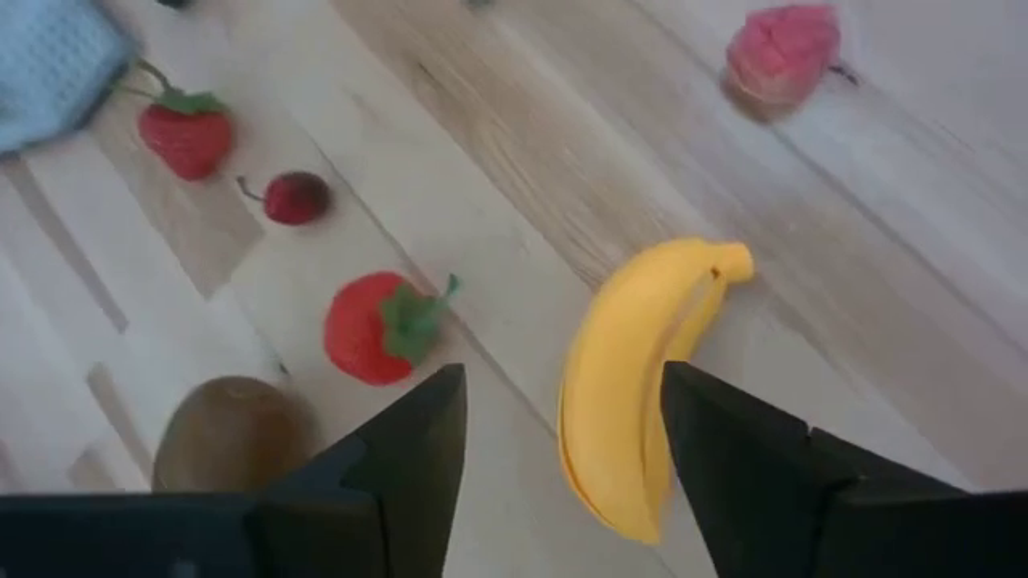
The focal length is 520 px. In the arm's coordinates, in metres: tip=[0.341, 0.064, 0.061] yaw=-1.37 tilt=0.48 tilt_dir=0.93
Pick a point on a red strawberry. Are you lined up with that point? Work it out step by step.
Red strawberry: pixel (383, 318)
Spot straight below the gripper: (602, 357)
Gap right in the picture ~ -0.071 m
Gap up in the picture ~ 0.009 m
Picture right, in the arm's axes = (cos(yaw), sin(yaw)) = (cos(-1.37), sin(-1.37)) = (0.199, -0.980)
Picture up, in the arm's axes = (-sin(yaw), cos(yaw)) = (0.980, 0.199)
Move = gap right * picture right + gap up * picture up = -0.071 * (0.199, -0.980) + 0.009 * (0.980, 0.199) = (-0.005, 0.071) m
Target = tip + move = (0.341, 0.064) + (-0.005, 0.071) = (0.336, 0.135) m
Length of the move = sqrt((-0.005)**2 + 0.071**2) = 0.071 m
Lined up (within 0.02 m)? 0.071 >= 0.02, so no
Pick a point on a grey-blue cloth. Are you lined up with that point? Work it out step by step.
Grey-blue cloth: pixel (66, 48)
Spot straight below the gripper: (602, 357)
Gap right in the picture ~ -0.258 m
Gap up in the picture ~ 0.132 m
Picture right, in the arm's axes = (cos(yaw), sin(yaw)) = (cos(-1.37), sin(-1.37)) = (0.199, -0.980)
Picture up, in the arm's axes = (-sin(yaw), cos(yaw)) = (0.980, 0.199)
Move = gap right * picture right + gap up * picture up = -0.258 * (0.199, -0.980) + 0.132 * (0.980, 0.199) = (0.078, 0.279) m
Target = tip + move = (0.341, 0.064) + (0.078, 0.279) = (0.419, 0.343) m
Length of the move = sqrt(0.078**2 + 0.279**2) = 0.290 m
Lined up (within 0.02 m)? 0.290 >= 0.02, so no
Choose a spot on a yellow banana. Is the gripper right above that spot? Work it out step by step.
Yellow banana: pixel (654, 305)
Spot straight below the gripper: (602, 357)
Gap right in the picture ~ 0.014 m
Gap up in the picture ~ 0.014 m
Picture right, in the arm's axes = (cos(yaw), sin(yaw)) = (cos(-1.37), sin(-1.37)) = (0.199, -0.980)
Picture up, in the arm's axes = (-sin(yaw), cos(yaw)) = (0.980, 0.199)
Move = gap right * picture right + gap up * picture up = 0.014 * (0.199, -0.980) + 0.014 * (0.980, 0.199) = (0.017, -0.011) m
Target = tip + move = (0.341, 0.064) + (0.017, -0.011) = (0.358, 0.053) m
Length of the move = sqrt(0.017**2 + (-0.011)**2) = 0.02025 m
Lined up (within 0.02 m)? 0.02025 >= 0.02, so no
